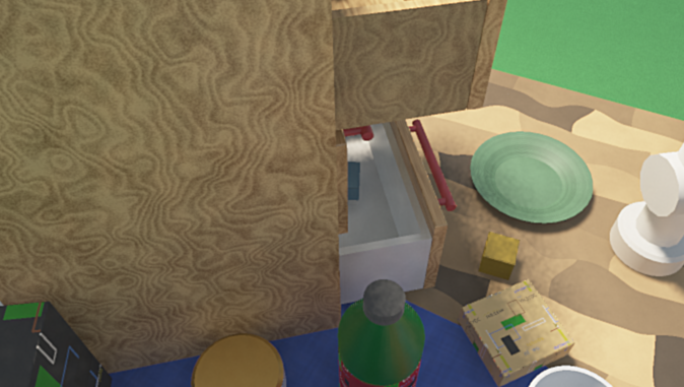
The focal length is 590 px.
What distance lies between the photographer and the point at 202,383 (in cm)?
53.7

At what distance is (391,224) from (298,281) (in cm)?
18.0

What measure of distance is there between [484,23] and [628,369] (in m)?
0.401

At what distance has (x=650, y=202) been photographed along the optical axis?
0.591 meters

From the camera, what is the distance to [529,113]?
2.643ft

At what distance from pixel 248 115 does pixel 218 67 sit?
0.133 feet

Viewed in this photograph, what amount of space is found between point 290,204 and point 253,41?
0.488 feet

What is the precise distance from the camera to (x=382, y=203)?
0.689 metres

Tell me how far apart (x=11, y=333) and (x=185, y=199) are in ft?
0.562

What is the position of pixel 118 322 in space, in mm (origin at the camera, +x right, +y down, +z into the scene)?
(-194, 111, 512)

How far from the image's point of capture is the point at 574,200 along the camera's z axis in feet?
2.271

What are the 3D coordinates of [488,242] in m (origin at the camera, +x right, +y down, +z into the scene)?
(0.159, 0.053, 0.632)

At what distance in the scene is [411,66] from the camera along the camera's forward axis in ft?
1.252

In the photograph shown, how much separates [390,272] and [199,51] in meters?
0.332

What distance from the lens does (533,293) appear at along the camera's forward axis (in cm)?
59.8

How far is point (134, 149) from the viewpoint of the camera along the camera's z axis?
1.189ft

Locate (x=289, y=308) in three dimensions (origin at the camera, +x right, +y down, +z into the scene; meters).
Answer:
(-0.049, 0.108, 0.556)

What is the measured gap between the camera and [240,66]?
12.99 inches
